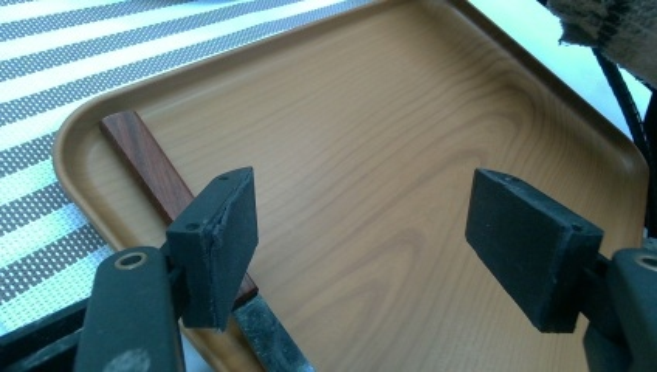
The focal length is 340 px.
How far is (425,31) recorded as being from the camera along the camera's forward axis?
0.300 metres

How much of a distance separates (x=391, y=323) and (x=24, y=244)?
0.485 ft

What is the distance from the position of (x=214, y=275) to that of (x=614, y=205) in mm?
323

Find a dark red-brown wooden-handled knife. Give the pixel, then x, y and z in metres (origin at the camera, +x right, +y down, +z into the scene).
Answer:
(146,158), at (-0.076, -0.011, 0.139)

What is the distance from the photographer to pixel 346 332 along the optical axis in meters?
0.142

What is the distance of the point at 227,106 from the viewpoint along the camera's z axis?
0.179 metres

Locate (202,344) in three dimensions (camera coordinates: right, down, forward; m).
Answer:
(-0.043, 0.055, 0.115)

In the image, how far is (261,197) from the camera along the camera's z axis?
0.160 metres

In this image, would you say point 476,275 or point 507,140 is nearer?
point 476,275

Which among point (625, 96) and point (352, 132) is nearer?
point (352, 132)

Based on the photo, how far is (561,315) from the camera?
0.236 ft

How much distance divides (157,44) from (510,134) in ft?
0.844

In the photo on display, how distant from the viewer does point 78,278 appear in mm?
122

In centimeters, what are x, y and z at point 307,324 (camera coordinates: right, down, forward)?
(-0.9, 5.7, 13.8)

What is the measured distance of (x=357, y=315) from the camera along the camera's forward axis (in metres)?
0.147

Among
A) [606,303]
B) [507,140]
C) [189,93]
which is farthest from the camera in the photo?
[507,140]

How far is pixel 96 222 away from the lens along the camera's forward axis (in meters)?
0.119

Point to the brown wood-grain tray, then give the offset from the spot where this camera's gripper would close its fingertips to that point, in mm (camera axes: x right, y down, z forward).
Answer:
(388, 140), offset (28, -31, 100)

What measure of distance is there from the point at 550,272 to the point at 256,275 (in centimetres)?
10.6
